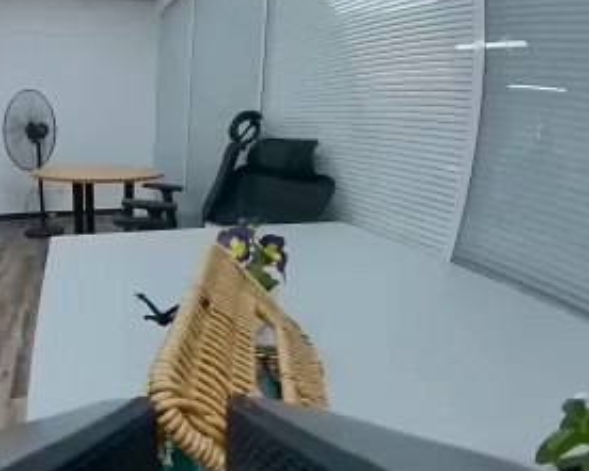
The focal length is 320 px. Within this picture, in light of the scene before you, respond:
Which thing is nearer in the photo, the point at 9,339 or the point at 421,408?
the point at 421,408

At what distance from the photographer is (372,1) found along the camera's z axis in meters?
1.045

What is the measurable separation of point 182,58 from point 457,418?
115.72 inches

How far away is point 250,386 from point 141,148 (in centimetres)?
359.1

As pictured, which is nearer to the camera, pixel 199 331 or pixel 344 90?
pixel 199 331

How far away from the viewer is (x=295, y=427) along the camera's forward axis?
0.085 meters

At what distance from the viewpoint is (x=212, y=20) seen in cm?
198.2

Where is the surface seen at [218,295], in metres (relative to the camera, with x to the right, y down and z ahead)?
(-0.039, 0.032, 0.167)

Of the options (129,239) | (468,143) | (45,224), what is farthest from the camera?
(45,224)

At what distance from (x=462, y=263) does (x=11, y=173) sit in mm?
3676

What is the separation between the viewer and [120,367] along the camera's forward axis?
31.0cm

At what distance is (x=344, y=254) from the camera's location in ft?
2.848

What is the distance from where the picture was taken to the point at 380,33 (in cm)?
104.5

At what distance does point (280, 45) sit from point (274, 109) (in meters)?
0.314

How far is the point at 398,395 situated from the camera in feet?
1.221

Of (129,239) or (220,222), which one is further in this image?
(220,222)

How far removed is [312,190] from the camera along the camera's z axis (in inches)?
49.28

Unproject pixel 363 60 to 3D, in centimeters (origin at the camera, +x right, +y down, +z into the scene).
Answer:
(27.3, -61.4, 111.7)

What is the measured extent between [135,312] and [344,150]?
1008 mm

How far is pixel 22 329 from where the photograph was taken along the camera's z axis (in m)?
1.156

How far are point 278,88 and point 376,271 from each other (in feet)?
3.632

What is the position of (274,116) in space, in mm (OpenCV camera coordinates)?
(-80, -583, 1549)

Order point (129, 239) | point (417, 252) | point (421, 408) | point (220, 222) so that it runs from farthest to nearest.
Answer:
point (220, 222) → point (417, 252) → point (129, 239) → point (421, 408)
